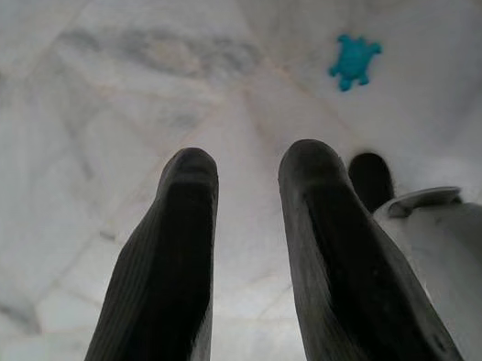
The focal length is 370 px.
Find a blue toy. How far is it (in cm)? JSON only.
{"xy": [356, 54], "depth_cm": 60.0}
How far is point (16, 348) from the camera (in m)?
0.71
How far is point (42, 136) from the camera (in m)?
0.71
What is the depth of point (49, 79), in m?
0.71
